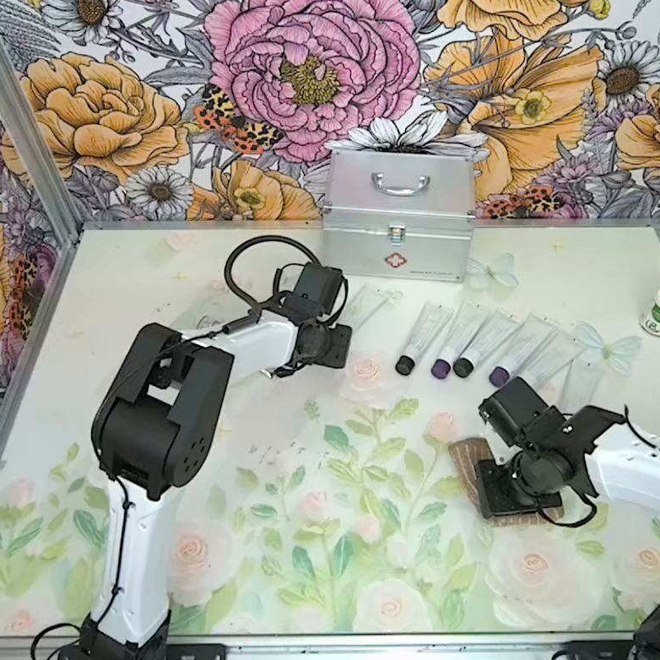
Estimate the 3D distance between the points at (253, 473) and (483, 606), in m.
0.353
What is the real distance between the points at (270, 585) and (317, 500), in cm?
12.4
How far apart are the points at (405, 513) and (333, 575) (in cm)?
12.7
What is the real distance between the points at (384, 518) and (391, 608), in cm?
11.5
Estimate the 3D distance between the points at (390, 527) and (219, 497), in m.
0.241
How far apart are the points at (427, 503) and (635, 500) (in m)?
0.362
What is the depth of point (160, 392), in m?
0.615
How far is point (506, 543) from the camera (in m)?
0.864
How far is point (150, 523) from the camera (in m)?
0.584
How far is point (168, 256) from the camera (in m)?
1.207
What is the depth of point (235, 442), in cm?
95.2
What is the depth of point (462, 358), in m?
1.018
